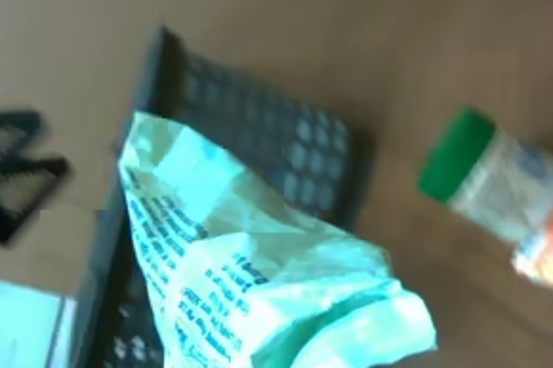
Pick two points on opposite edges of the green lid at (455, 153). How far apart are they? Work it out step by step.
Physical size ≈ 6.3 cm
Edges: (428, 196), (481, 115)
Apparent size = √((481 - 428)² + (196 - 115)²) = 97 px
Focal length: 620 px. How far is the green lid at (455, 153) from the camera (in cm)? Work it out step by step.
Distance from the camera = focal length · physical size / apparent size = 620 · 6.3 / 97 = 40.3 cm
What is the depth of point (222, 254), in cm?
9.7
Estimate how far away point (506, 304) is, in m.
0.450
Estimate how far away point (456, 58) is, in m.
0.593
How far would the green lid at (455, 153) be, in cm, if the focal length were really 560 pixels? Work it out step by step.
Distance from the camera = focal length · physical size / apparent size = 560 · 6.3 / 97 = 36.4 cm
